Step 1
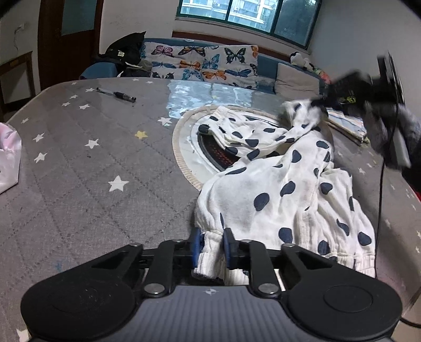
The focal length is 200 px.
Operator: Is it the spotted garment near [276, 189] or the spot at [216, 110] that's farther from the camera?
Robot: The spot at [216, 110].
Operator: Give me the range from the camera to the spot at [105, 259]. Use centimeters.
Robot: 7.6 cm.
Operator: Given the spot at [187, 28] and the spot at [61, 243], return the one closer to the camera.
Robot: The spot at [61, 243].
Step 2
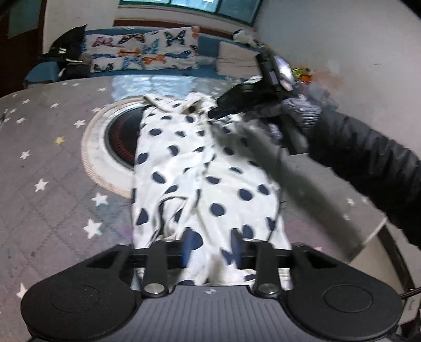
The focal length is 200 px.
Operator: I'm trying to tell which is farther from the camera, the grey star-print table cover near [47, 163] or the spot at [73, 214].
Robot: The grey star-print table cover near [47, 163].
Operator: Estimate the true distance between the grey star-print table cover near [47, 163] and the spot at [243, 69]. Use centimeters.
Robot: 218.1 cm.
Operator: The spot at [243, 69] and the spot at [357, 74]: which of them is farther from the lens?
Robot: The spot at [243, 69].
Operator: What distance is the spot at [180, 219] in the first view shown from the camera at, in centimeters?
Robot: 18.7 cm.
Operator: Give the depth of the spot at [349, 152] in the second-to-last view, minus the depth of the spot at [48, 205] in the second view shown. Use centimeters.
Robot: 21.8 cm.
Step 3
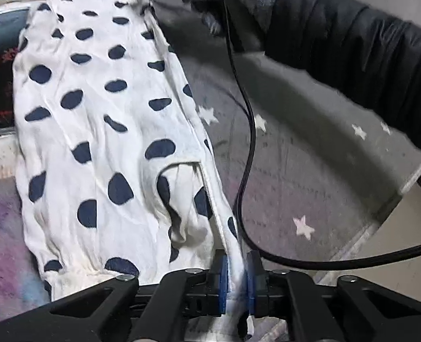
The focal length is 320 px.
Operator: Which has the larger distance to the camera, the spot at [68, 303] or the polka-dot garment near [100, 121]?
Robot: The polka-dot garment near [100, 121].
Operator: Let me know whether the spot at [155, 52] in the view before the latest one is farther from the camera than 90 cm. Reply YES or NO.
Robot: YES.
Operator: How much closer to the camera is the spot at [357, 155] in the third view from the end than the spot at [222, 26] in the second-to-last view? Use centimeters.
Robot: 166.6 cm.
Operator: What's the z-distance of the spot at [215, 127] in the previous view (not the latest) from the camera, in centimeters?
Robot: 39.9 cm.
